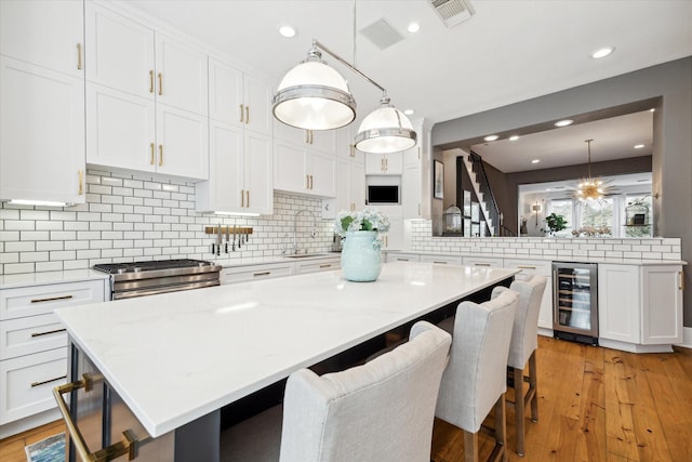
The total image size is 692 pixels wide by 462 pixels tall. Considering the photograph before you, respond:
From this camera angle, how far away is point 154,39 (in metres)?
2.51

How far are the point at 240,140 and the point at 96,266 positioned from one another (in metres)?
1.64

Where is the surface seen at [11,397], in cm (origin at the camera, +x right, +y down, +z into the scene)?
(-188, 94, 175)

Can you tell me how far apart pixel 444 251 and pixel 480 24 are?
280 cm

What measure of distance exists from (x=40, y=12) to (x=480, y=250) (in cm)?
466

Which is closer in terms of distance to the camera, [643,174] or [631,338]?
[631,338]

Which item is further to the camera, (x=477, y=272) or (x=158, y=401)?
(x=477, y=272)

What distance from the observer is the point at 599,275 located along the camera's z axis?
3.14 metres

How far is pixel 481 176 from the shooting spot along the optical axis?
700 cm

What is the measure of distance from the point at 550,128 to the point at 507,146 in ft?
7.07

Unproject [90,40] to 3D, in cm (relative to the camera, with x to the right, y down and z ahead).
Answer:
(-181, -135, 220)

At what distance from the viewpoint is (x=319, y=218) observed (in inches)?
175

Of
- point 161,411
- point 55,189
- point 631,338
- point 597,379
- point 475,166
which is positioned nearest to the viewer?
point 161,411

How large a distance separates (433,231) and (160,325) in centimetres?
427

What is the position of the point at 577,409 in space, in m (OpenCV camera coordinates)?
(1.53, 1.18, 2.05)

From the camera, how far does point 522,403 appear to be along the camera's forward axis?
165 cm

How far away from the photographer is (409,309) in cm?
117

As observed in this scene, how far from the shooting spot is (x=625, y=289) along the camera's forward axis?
9.91 ft

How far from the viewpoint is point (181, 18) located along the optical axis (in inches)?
97.8

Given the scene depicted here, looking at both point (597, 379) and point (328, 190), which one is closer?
point (597, 379)

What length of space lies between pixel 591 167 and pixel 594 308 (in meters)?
5.63

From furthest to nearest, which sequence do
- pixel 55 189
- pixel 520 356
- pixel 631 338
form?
1. pixel 631 338
2. pixel 55 189
3. pixel 520 356

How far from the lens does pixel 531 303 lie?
1.57 meters
